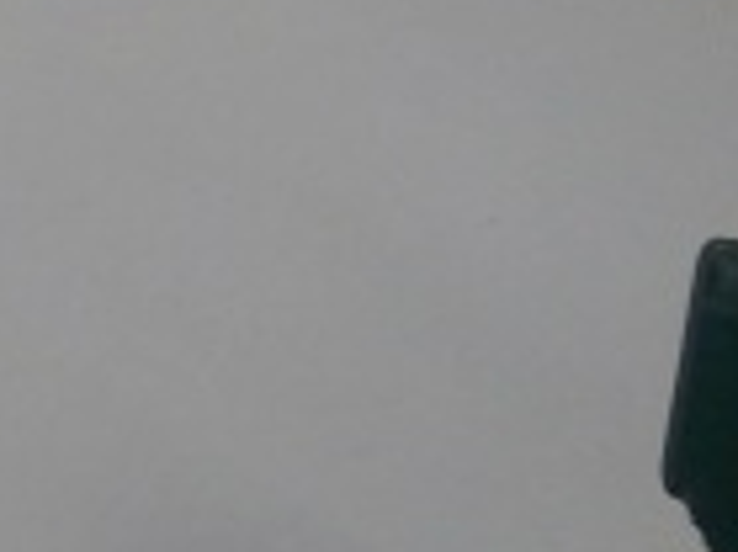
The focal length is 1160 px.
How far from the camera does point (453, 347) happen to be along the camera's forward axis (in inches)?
8.92

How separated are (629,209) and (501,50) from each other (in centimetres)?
5.8

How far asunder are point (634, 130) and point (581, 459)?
0.407 feet

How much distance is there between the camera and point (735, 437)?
0.097 m

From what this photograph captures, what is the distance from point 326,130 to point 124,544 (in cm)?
12.1

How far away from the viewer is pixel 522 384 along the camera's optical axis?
0.229 meters

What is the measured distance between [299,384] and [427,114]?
10.2 centimetres

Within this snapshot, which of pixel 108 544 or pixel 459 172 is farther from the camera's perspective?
pixel 459 172

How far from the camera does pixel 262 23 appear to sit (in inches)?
10.89

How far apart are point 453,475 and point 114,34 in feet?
0.384

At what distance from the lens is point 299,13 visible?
287 mm

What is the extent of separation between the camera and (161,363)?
0.618ft

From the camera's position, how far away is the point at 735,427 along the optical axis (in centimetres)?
9.7

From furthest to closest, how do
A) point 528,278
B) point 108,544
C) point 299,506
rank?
point 528,278, point 299,506, point 108,544

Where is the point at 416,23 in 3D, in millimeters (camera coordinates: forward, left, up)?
(310, -11, 66)

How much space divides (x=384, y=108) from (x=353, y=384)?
89 millimetres

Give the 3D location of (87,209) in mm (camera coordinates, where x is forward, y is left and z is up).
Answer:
(204, 51, 12)

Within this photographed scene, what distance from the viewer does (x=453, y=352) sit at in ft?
0.740

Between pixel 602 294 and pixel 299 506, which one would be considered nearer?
pixel 299 506

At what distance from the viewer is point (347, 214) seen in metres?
0.239

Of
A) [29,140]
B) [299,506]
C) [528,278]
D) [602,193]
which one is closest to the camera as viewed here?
[299,506]

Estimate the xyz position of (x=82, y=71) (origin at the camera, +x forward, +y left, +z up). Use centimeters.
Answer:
(23.1, 5.9, 4.2)
